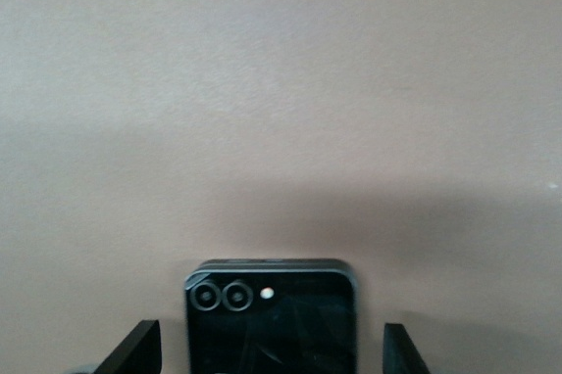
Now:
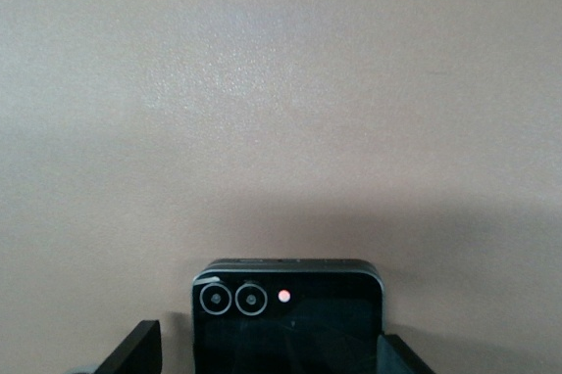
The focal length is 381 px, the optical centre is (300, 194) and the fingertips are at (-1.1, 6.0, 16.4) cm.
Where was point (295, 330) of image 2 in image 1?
[278, 323]
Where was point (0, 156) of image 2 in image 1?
[1, 154]
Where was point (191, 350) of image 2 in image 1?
[187, 342]
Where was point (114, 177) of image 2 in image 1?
[113, 173]
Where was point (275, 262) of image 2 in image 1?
[259, 263]
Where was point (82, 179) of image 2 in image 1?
[82, 176]
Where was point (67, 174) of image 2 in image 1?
[66, 172]
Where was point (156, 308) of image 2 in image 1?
[154, 304]
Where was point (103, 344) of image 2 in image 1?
[104, 341]
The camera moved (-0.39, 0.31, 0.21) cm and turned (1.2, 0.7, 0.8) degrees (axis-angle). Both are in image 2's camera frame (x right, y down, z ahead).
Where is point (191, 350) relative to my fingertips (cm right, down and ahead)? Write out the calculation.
Match in image 1: (187, 342)
Lens distortion: small
Corrected for the turn = (187, 342) rotated by (-1.2, -0.7, -0.8) degrees = (183, 353)
Disparity in x = 183 - 191 = -8 px, too small to triangulate
Depth by eye ≈ 15.8 cm
Right of the camera ≈ -4.6 cm
Down from the camera ≈ 6.6 cm
Offset = (right, down, depth) - fingertips = (-4.6, 6.6, 15.8) - (-1.1, 6.0, 16.4) = (-3.5, 0.6, -0.6) cm
Would closing now pinch that exact spot? maybe
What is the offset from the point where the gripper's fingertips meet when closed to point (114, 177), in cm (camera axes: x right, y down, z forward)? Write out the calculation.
Match in image 1: (113, 173)
Lens distortion: small
Corrected for the turn = (113, 173) rotated by (-1.2, -0.7, -0.8) degrees = (107, 184)
Disparity in x = 107 - 114 = -7 px, too small to triangulate
Depth by eye ≈ 15.4 cm
Right of the camera = (x - centre x) * depth / focal length = (114 - 300) * 15.4 / 381 = -7.5 cm
Down from the camera = (y - centre y) * depth / focal length = (177 - 194) * 15.4 / 381 = -0.7 cm
Offset = (right, down, depth) - fingertips = (-7.5, -0.7, 15.4) - (-1.1, 6.0, 16.4) = (-6.4, -6.7, -1.0) cm
Would closing now pinch that exact spot? no
